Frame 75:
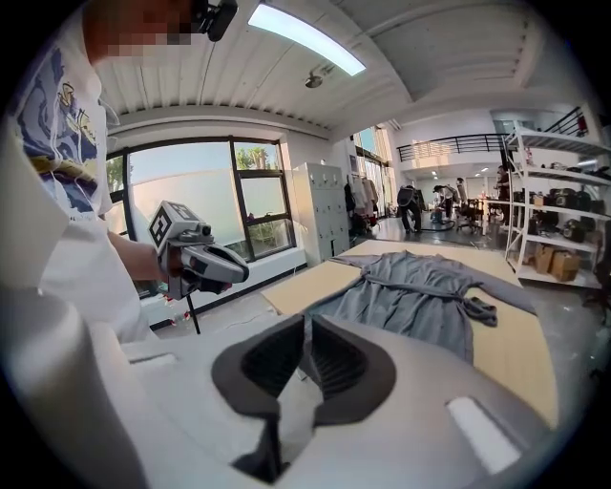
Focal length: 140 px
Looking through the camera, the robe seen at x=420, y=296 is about 0.39 m away.
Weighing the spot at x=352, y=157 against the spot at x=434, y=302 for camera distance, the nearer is the spot at x=434, y=302.
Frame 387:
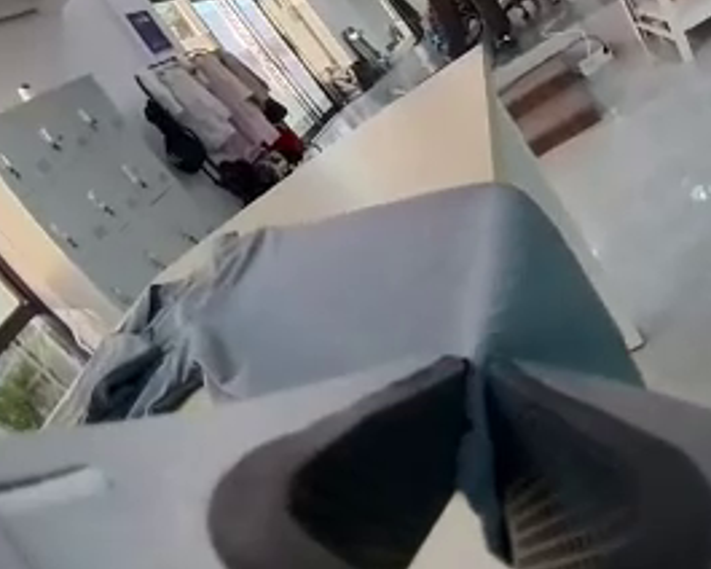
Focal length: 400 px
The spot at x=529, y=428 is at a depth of 0.09 m.
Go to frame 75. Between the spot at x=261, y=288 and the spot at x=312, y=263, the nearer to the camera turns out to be the spot at x=261, y=288.
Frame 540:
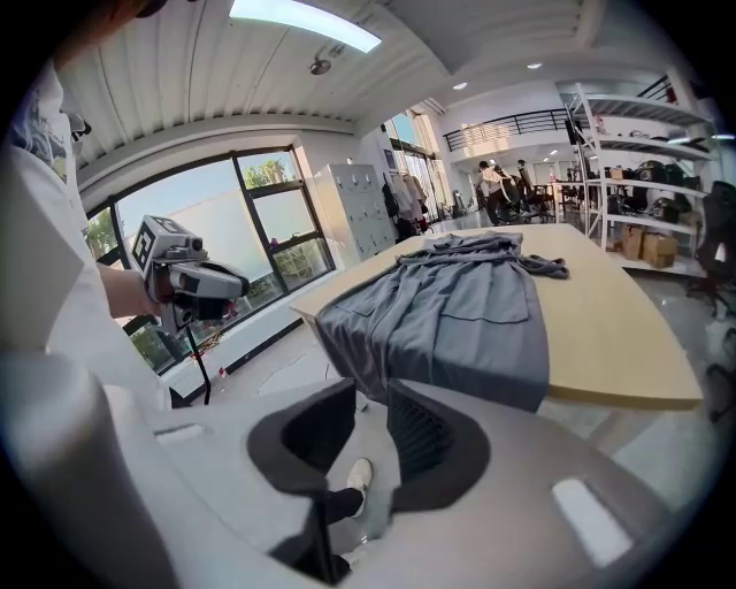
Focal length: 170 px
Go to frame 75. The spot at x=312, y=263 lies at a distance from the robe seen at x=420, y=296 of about 2.30 m.
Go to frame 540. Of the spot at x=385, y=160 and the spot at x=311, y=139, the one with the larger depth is the spot at x=385, y=160.
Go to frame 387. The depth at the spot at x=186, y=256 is 0.97 m.
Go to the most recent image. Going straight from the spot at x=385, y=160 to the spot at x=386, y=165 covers 0.12 m.
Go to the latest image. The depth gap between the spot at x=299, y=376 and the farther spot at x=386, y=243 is 1.40 m.
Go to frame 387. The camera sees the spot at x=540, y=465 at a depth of 0.09 m.
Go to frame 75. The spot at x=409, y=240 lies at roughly 2.59 m from the camera.
